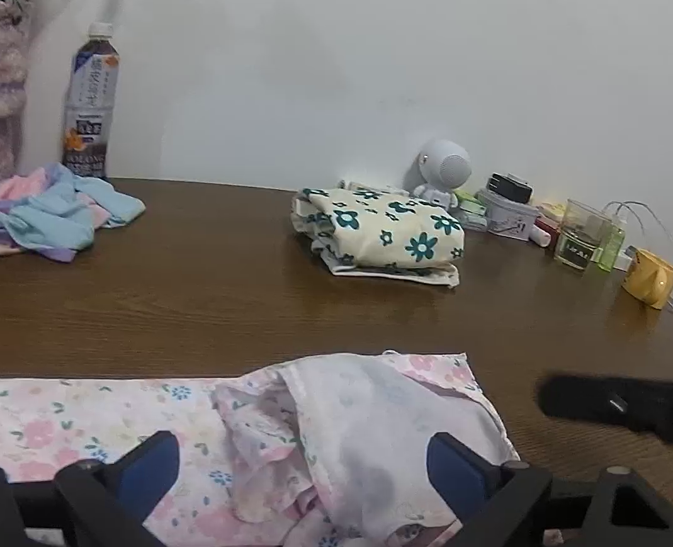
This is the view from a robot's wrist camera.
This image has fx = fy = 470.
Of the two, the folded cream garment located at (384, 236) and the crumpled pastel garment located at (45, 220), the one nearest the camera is the crumpled pastel garment.
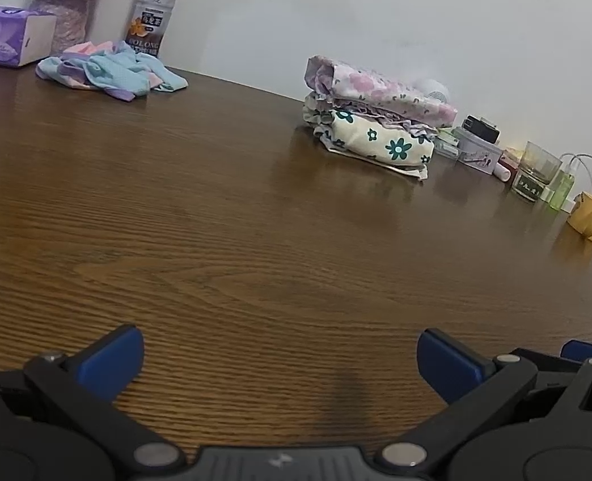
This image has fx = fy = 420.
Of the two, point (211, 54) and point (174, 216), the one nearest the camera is point (174, 216).
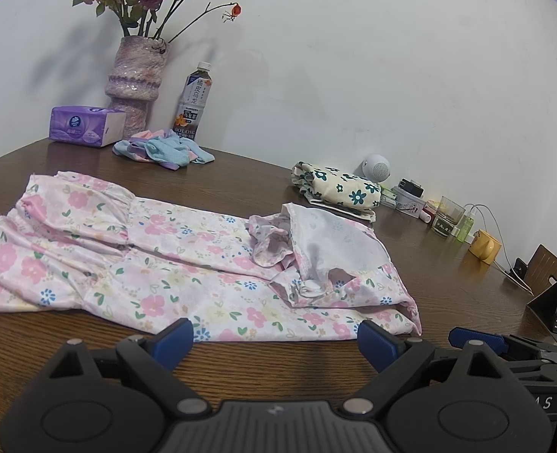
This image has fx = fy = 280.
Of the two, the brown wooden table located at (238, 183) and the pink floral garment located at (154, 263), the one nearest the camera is the pink floral garment.
